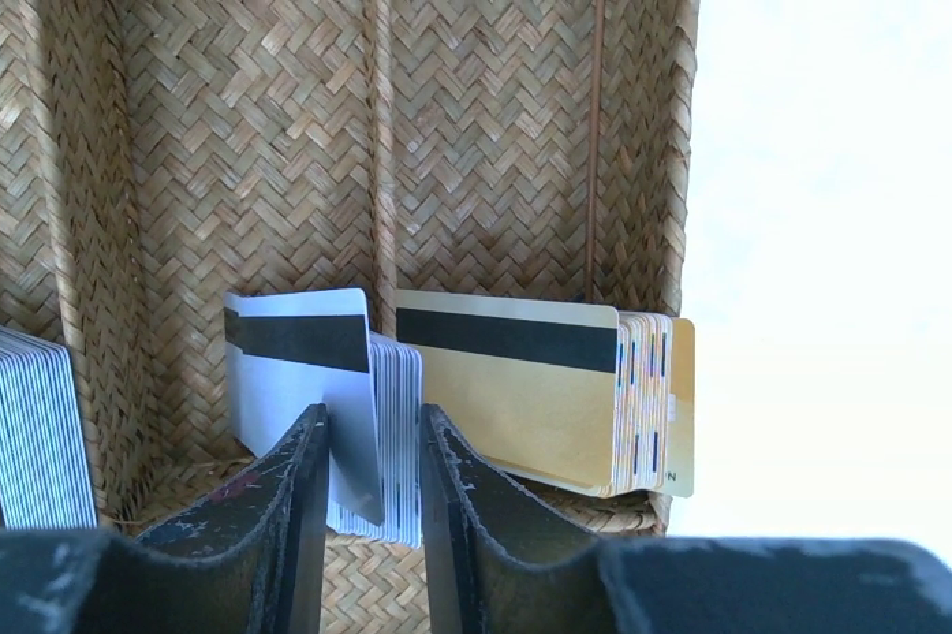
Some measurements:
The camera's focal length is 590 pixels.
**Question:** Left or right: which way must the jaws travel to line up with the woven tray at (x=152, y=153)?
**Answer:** left

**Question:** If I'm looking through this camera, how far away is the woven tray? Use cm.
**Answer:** 20.1

